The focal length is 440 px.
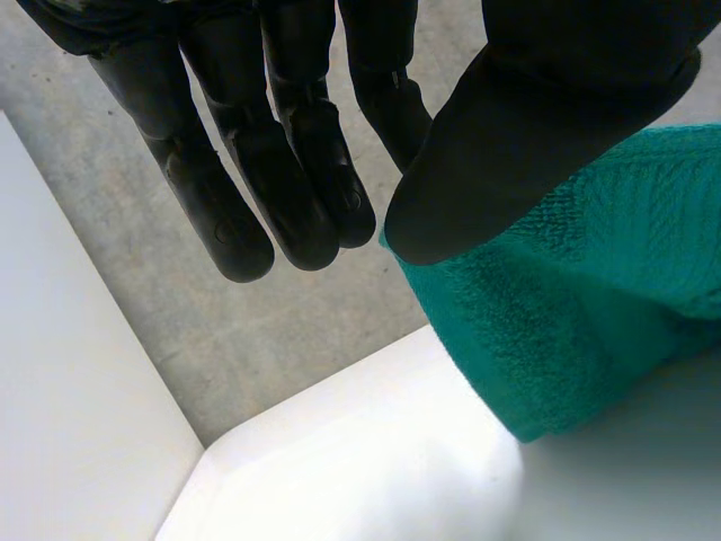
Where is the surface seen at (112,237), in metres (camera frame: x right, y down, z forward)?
(-0.348, -0.052, 0.613)

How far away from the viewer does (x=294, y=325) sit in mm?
641

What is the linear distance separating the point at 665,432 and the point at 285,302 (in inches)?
19.27

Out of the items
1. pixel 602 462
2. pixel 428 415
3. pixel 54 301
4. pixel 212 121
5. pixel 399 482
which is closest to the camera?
pixel 602 462

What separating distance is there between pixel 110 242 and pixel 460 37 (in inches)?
22.40

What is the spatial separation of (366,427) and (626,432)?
23.9 cm

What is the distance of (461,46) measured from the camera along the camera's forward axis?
24.47 inches

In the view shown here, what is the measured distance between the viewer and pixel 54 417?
406mm

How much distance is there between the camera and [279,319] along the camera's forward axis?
2.097 ft

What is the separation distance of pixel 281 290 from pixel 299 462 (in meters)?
0.27

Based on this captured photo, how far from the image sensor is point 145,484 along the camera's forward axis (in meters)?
0.47

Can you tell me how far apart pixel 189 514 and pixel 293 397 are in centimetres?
22.0

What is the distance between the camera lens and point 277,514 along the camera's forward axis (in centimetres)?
36.0

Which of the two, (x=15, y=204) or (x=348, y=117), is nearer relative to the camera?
(x=15, y=204)

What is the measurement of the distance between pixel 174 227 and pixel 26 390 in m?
0.28

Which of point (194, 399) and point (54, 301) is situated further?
point (194, 399)

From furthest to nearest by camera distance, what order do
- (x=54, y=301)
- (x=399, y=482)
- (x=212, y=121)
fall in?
(x=212, y=121) > (x=54, y=301) > (x=399, y=482)

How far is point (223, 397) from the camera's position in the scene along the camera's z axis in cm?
64.4

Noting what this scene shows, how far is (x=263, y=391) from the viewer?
25.46 inches

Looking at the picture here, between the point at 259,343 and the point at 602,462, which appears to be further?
the point at 259,343

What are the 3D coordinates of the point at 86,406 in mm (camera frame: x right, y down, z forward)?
(-284, 136, 453)

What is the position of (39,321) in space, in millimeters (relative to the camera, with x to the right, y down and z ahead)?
(-332, 49, 453)

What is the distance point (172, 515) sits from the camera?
468 mm
